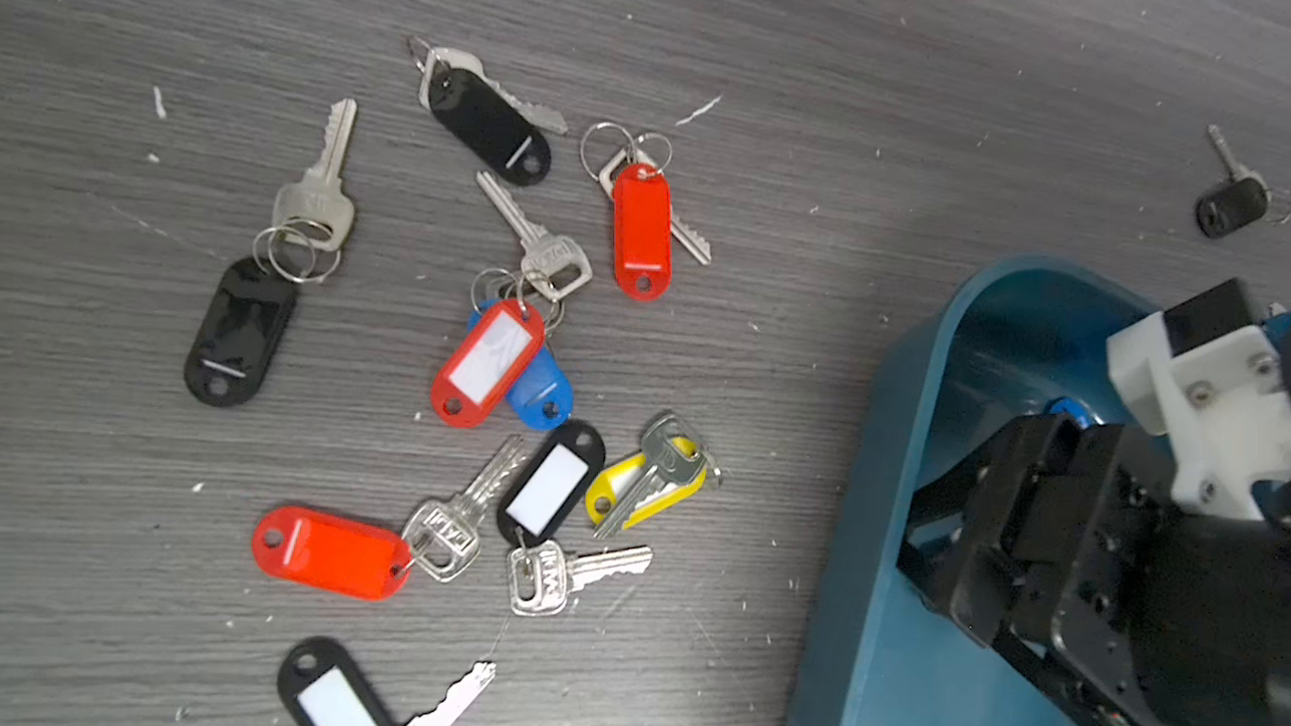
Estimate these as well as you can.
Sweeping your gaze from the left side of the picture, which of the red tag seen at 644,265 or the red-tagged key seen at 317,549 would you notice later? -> The red tag
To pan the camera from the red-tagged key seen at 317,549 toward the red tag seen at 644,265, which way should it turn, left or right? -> Right
